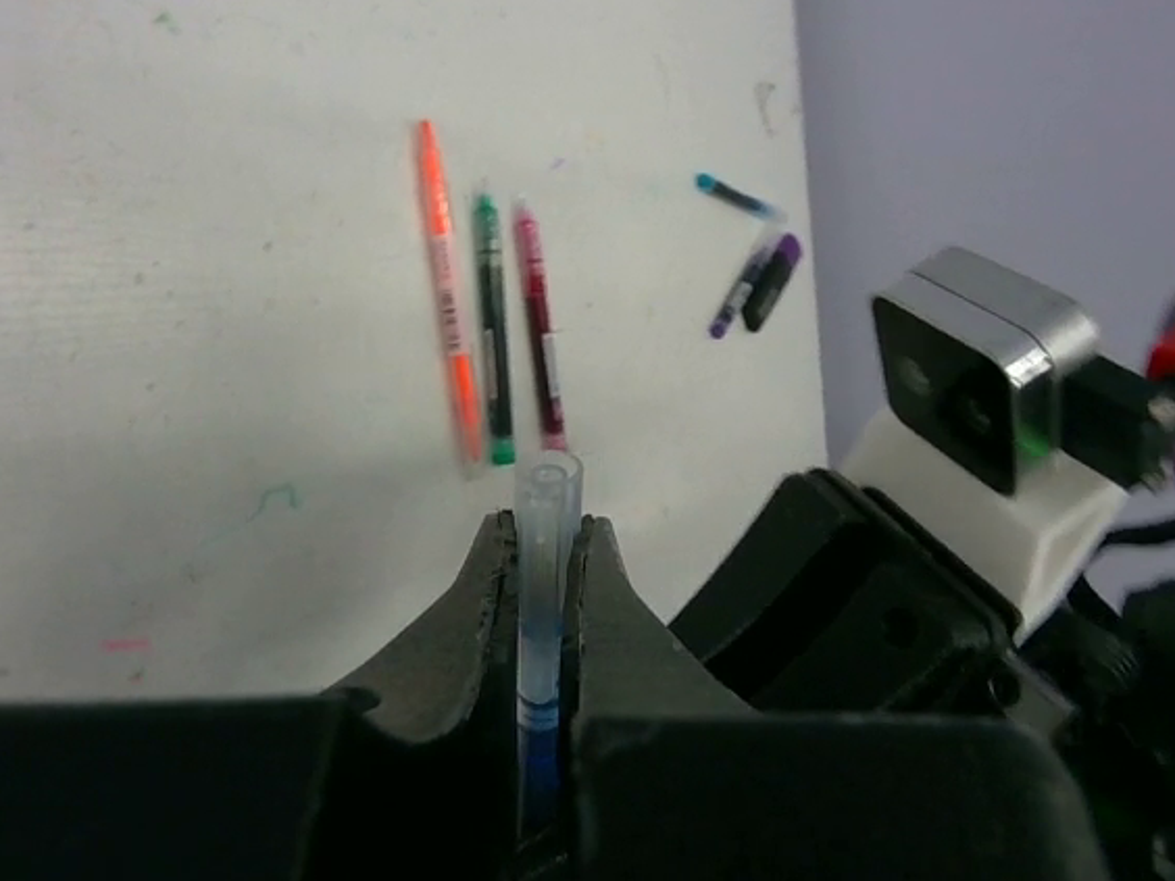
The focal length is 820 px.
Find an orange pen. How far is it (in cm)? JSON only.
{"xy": [434, 175], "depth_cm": 32.2}
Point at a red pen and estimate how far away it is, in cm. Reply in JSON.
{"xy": [526, 228], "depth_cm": 37.4}
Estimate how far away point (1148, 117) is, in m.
0.625
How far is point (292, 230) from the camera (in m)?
0.271
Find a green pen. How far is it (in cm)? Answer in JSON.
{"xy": [484, 213], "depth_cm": 34.9}
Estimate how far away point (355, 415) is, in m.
0.290
